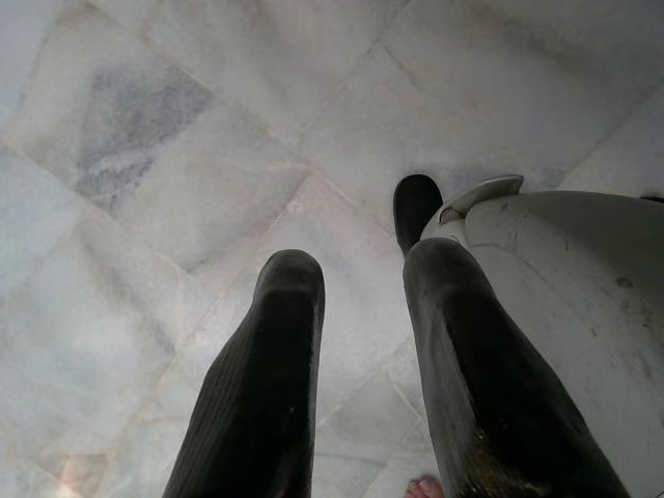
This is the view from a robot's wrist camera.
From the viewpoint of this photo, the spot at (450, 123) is 58.8 centimeters away.
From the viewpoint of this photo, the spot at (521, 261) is 16.2 centimeters away.
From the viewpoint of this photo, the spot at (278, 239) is 63.1 centimeters away.
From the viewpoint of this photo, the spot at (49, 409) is 71.0 centimeters away.
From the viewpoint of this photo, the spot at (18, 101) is 63.2 centimeters away.
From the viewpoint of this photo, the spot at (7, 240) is 66.9 centimeters away.
